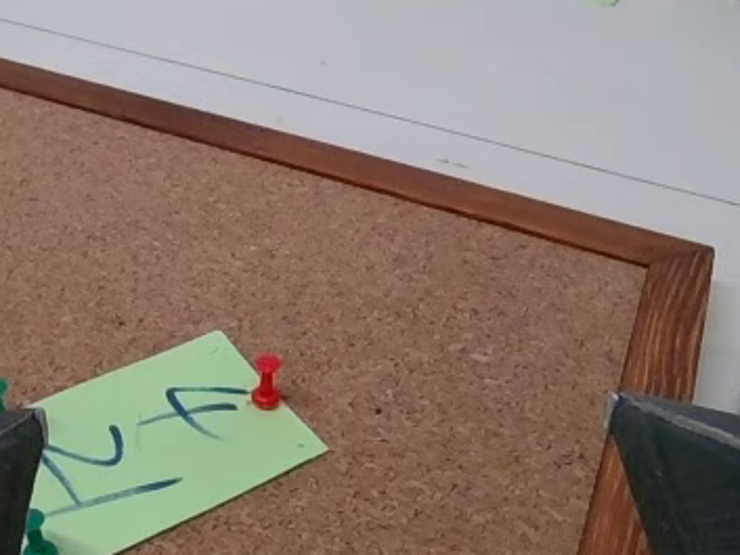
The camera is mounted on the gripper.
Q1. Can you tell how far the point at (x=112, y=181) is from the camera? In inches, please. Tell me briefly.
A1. Measured from the camera, the point at (x=112, y=181) is 11.1 in away.

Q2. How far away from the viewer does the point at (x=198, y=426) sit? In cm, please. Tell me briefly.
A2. The z-distance from the camera to the point at (x=198, y=426) is 20.3 cm.

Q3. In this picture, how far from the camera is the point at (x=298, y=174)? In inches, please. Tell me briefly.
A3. The point at (x=298, y=174) sits 11.6 in from the camera.

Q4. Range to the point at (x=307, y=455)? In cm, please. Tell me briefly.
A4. Relative to the camera, the point at (x=307, y=455) sits at a depth of 20.1 cm.

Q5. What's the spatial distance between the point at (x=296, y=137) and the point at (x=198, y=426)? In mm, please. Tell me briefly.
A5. Straight-line distance, the point at (x=296, y=137) to the point at (x=198, y=426): 140 mm.

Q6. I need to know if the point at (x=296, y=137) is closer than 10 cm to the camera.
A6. No

